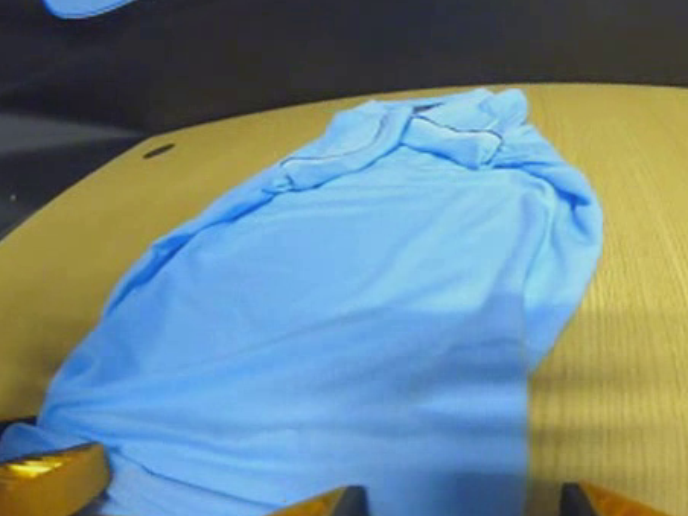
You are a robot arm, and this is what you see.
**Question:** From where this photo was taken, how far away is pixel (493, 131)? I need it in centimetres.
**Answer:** 39.9 centimetres

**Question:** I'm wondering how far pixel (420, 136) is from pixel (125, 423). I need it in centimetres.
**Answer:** 35.8 centimetres

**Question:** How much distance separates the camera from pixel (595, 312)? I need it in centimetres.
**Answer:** 19.7 centimetres

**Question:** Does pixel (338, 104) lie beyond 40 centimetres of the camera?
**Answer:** yes

